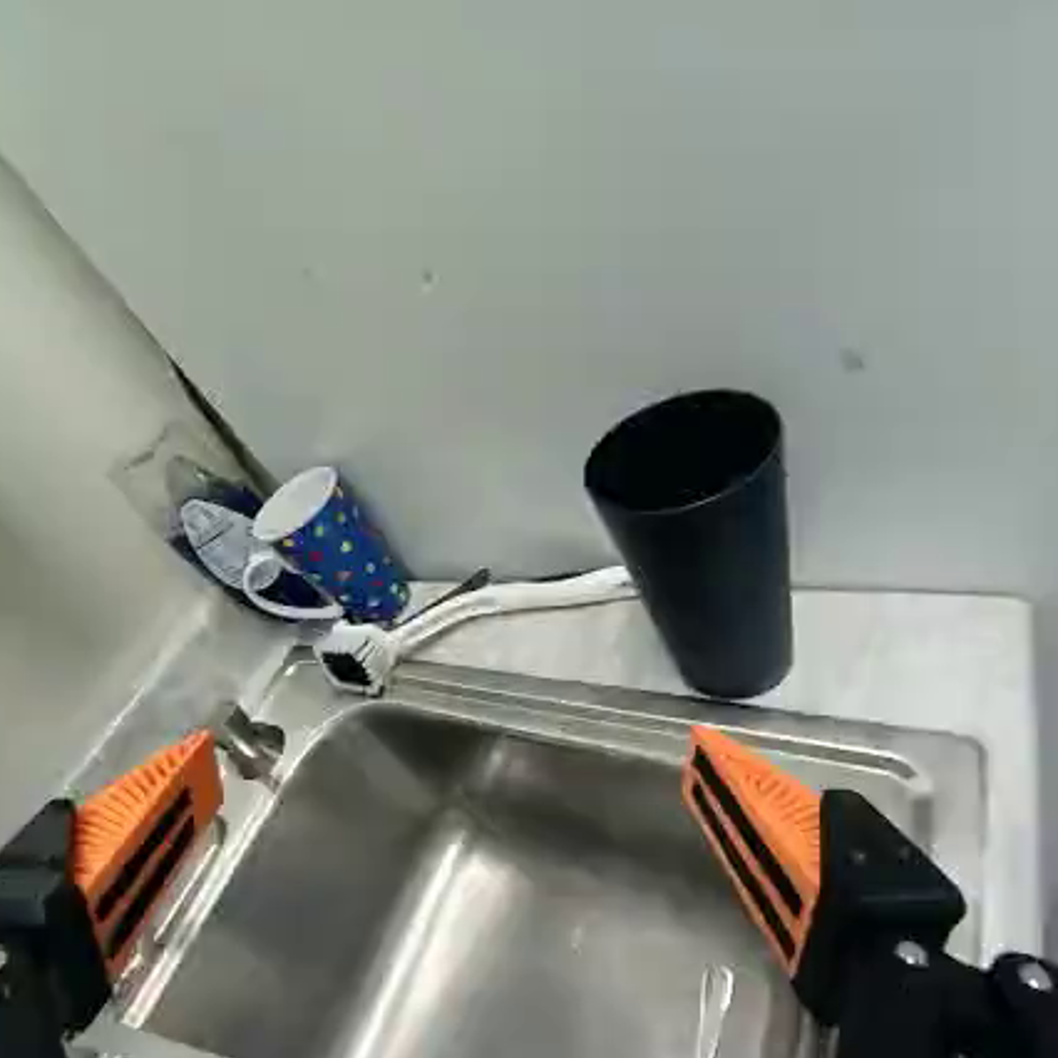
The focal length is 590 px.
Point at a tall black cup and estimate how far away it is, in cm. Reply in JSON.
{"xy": [701, 550], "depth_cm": 27.0}
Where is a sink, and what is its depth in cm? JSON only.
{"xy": [470, 907], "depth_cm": 57.1}
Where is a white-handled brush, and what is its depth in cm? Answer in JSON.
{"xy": [495, 604], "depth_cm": 50.3}
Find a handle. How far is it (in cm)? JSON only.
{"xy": [264, 594], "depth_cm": 54.4}
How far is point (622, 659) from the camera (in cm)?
42.6
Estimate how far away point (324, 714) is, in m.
0.543
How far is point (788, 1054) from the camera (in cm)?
38.8
